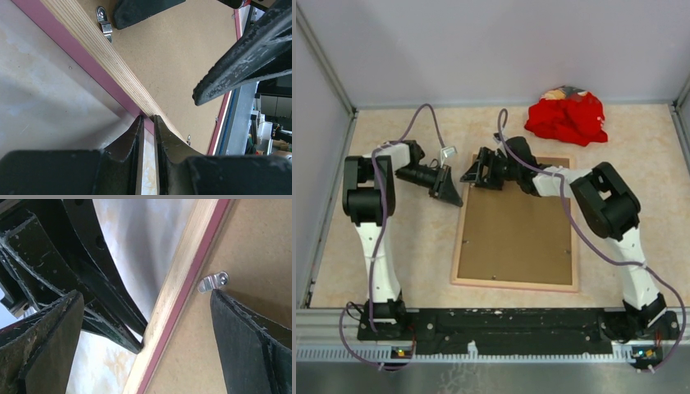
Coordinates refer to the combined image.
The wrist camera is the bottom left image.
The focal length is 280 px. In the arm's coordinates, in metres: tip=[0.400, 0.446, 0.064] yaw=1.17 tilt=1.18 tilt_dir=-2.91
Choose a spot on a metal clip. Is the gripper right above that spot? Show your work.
Metal clip: pixel (212, 281)
Spot straight below the gripper: (185, 290)
Gap right in the image ≈ 0.017 m
Gap up in the image ≈ 0.007 m
Image right, in the arm's axes = (cos(yaw), sin(yaw)) = (cos(1.17), sin(1.17)) = (0.390, 0.921)
Image up, in the arm's axes = (-sin(yaw), cos(yaw)) = (-0.921, 0.390)
Move = gap right * image right + gap up * image up = 0.017 * (0.390, 0.921) + 0.007 * (-0.921, 0.390) = (0.000, 0.018) m
Goal = tip + move = (0.400, 0.446) + (0.000, 0.018) = (0.400, 0.464) m
Distance to move = sqrt(0.000^2 + 0.018^2) = 0.018 m
Lined up (within 0.02 m)? 0.018 < 0.02, so yes
